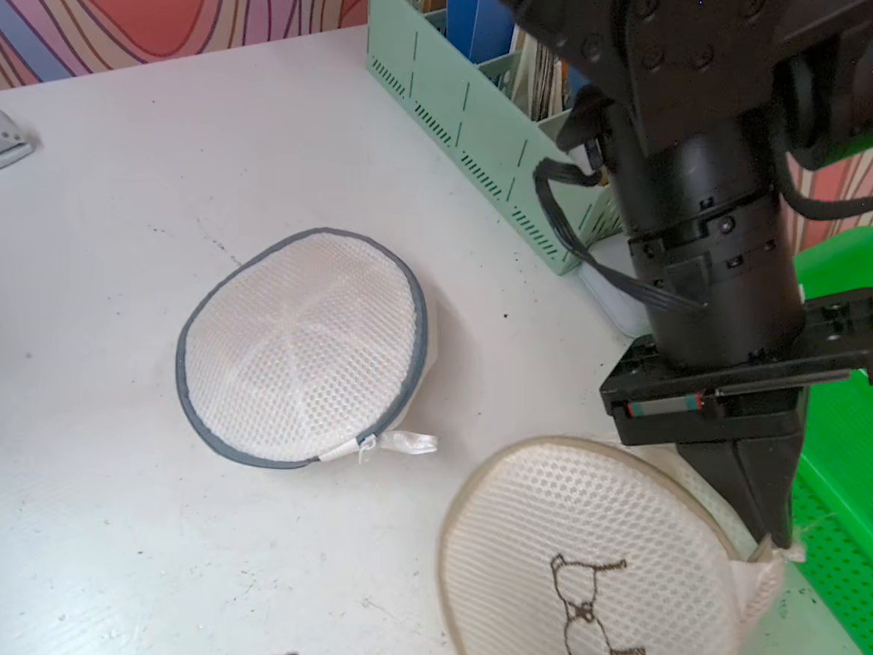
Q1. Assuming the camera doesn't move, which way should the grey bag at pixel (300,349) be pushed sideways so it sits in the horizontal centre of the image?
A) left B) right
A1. B)

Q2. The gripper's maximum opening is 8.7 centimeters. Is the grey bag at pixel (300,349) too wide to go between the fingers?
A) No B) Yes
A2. B)

